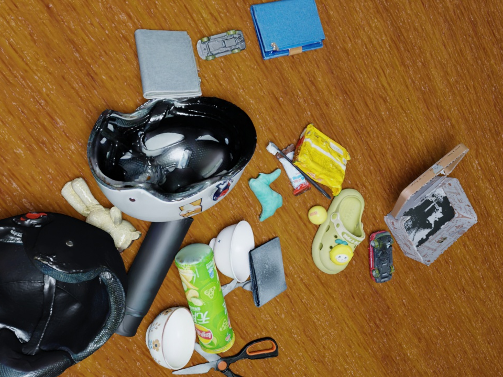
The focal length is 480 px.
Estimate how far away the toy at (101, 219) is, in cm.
85.4
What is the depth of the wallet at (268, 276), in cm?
98.2
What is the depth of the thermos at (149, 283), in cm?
88.6
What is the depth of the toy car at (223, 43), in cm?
89.4
